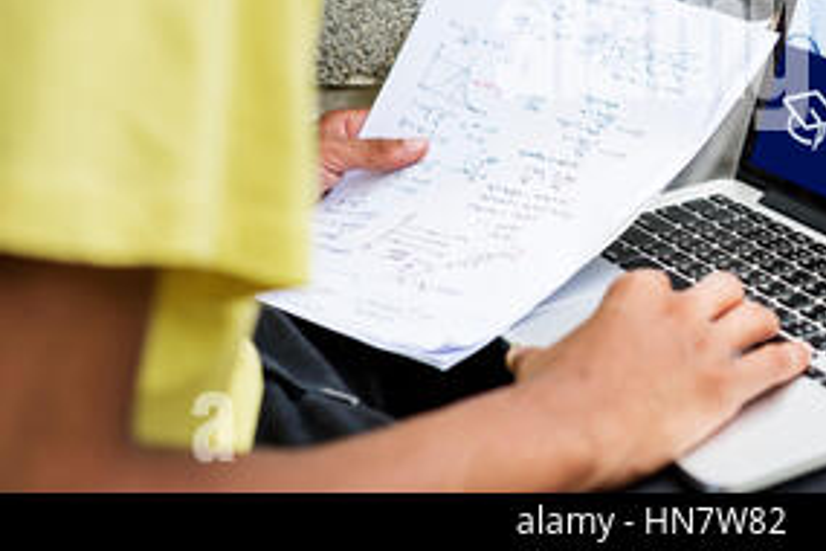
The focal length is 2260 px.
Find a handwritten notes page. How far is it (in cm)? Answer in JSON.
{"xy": [514, 146], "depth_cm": 112.4}
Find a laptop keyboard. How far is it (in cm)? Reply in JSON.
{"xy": [818, 300], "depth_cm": 104.7}
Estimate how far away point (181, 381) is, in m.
0.783
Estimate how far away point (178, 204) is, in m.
0.753
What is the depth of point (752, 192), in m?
1.180
